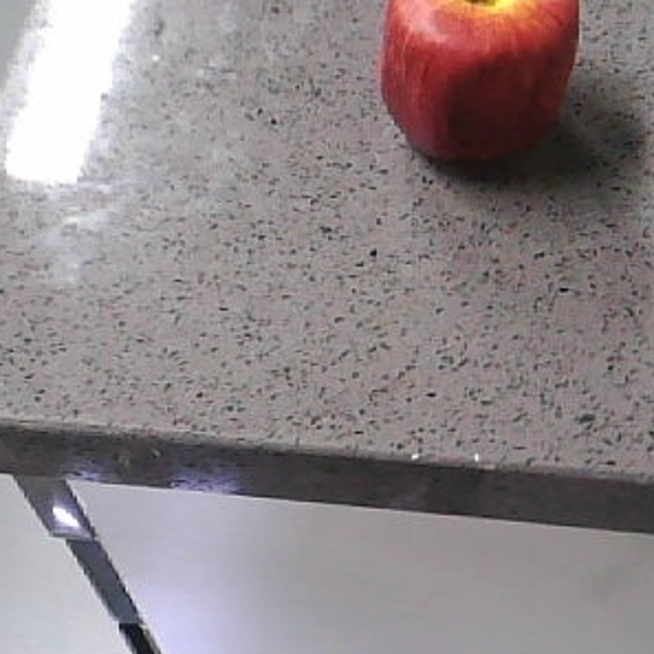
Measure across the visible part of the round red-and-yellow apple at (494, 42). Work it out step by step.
Actual span ≈ 6.0 cm
Endpoints: (386, 30), (576, 52)
Span in the image = √((576 − 386)² + (52 − 30)²) = 191 px
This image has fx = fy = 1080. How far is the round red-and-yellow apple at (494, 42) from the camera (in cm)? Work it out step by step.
Depth = focal length × actual span / span in the image = 1080 × 6.0 / 191 = 33.9 cm
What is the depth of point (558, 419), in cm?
32.9
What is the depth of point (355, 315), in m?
0.350
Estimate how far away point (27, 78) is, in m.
0.407
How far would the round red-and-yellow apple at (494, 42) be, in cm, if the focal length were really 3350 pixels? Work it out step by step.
Depth = focal length × actual span / span in the image = 3350 × 6.0 / 191 = 105.2 cm
